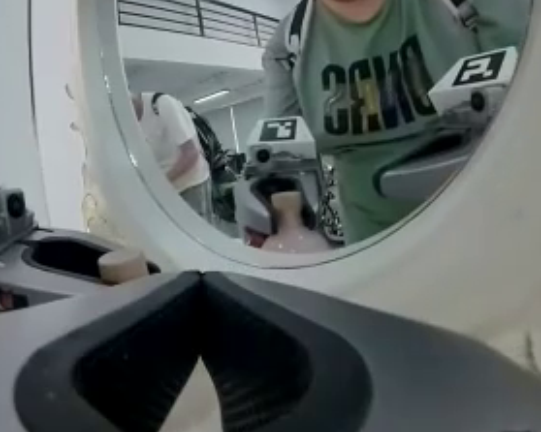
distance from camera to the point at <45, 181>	86.8cm
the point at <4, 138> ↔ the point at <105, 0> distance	81.4cm
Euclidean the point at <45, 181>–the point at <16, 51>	51.8cm
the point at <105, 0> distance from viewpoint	29.5cm
